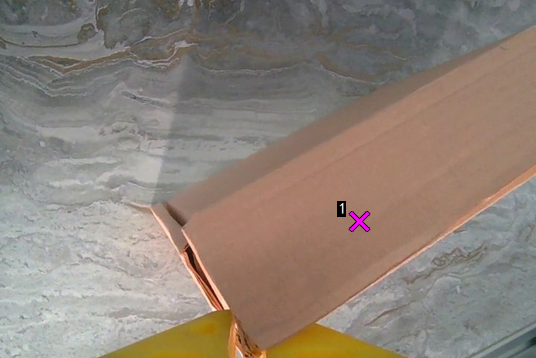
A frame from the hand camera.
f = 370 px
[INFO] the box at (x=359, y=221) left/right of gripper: right
